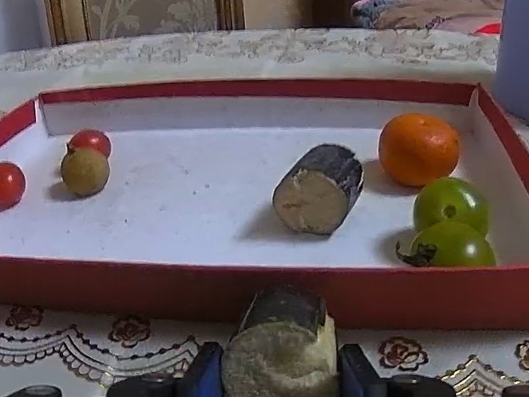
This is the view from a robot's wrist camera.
(1) Which way should the camera pan to push the green fruit located at x=447, y=200 out of the frame as quickly as possible: right or left?
Options: right | left
Solution: left
(2) Would turning the camera left swing it toward or away from the green fruit located at x=447, y=200?
Options: toward | away from
Solution: away from
